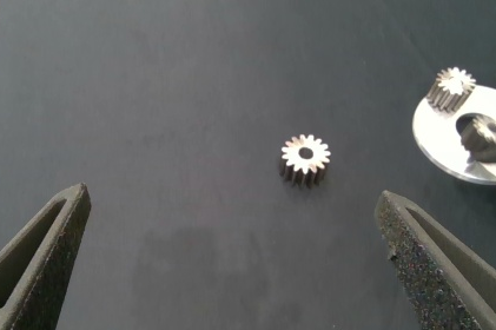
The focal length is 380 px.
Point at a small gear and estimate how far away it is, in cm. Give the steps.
Pixel: (304, 159)
Endpoints: (301, 184), (308, 135)
Size in pixels = sqrt((308 - 301)^2 + (184 - 135)^2) = 49 px
Real size ≈ 5.4 cm
Distance from the camera = focal length * real size / size in pixels = 380 * 5.4 / 49 = 41.9 cm
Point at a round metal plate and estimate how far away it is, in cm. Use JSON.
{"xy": [493, 104], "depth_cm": 44.7}
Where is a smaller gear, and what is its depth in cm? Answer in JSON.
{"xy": [488, 133], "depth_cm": 35.7}
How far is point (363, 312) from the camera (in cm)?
35.3
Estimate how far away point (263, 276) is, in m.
0.376
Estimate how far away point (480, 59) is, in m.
0.499
